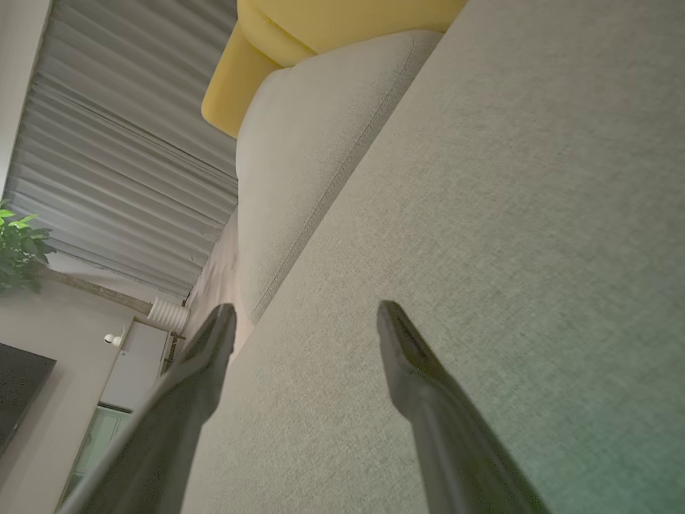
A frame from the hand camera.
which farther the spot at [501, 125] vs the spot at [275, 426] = spot at [275, 426]
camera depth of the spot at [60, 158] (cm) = 304.0
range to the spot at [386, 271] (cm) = 23.0
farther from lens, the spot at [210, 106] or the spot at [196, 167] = spot at [196, 167]
